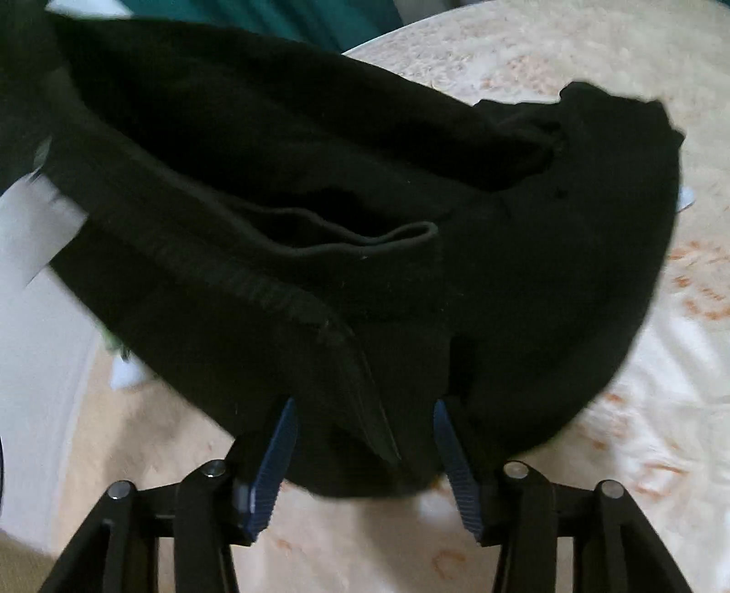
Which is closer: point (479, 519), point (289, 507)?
point (479, 519)

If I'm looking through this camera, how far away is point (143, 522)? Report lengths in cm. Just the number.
4.8

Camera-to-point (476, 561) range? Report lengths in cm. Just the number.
13.3

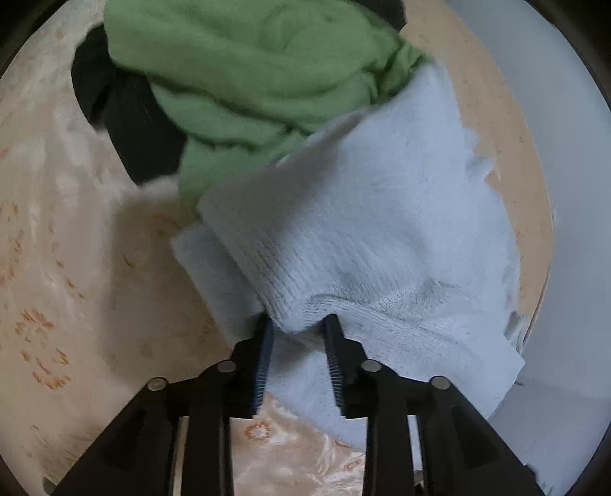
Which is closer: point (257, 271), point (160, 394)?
point (160, 394)

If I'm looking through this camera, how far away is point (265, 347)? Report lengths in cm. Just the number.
8.8

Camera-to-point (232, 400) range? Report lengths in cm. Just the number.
6.5

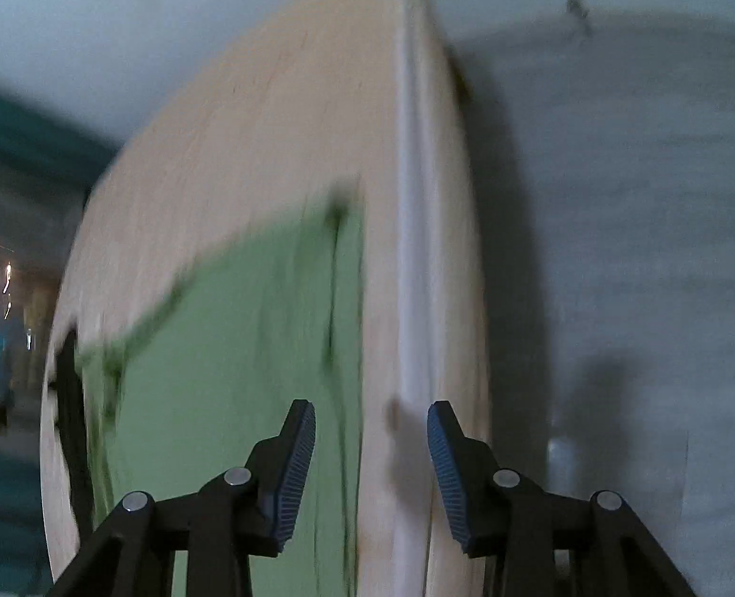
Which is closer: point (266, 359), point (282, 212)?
point (266, 359)

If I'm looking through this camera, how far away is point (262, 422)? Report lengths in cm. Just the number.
22.2

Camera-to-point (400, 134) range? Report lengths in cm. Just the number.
22.8

